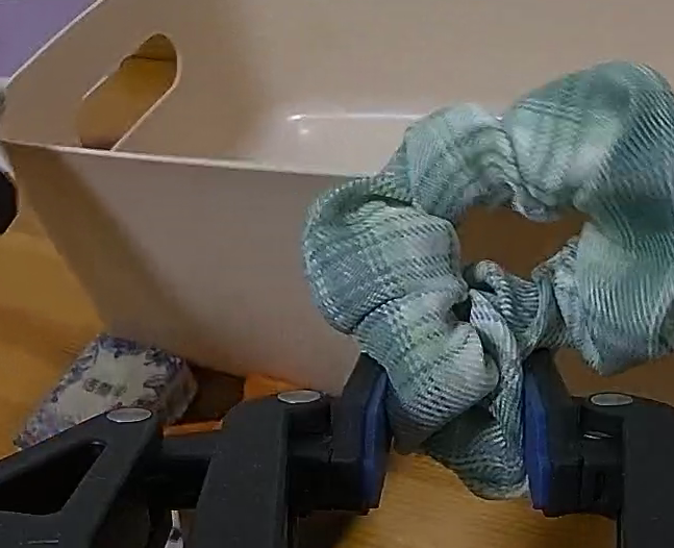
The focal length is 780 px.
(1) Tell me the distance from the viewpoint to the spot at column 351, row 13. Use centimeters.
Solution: 38.5 centimeters
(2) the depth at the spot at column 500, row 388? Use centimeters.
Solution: 12.5 centimeters
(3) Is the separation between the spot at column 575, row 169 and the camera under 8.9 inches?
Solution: yes
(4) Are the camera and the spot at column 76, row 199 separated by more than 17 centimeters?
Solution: yes
